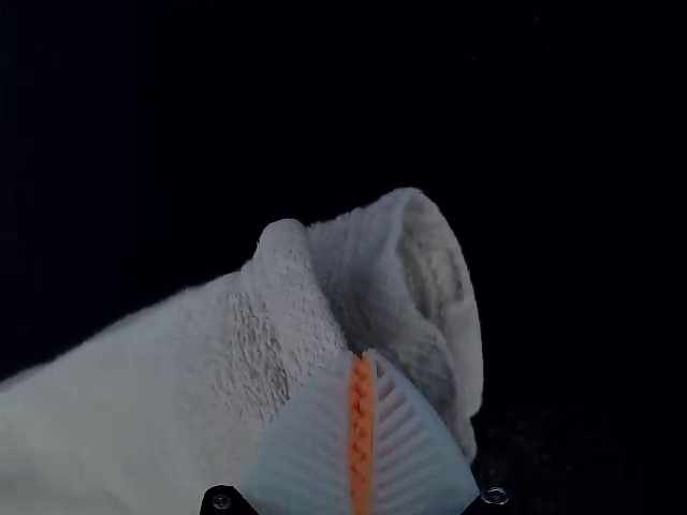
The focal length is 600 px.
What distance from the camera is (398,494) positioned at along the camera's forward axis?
106 millimetres

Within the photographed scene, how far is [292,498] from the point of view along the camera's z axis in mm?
105

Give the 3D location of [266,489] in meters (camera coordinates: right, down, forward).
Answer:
(-0.016, 0.043, 0.107)

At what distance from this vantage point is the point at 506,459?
0.175m

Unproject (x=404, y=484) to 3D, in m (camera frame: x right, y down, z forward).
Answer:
(0.010, 0.042, 0.108)

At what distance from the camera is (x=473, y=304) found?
0.170m

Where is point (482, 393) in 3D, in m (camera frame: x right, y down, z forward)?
(0.041, 0.039, 0.179)

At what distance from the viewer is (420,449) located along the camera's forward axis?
0.371 ft

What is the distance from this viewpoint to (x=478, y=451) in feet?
0.588

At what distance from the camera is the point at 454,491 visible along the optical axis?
4.20 inches

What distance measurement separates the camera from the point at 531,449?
171 mm

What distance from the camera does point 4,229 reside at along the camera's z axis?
323mm
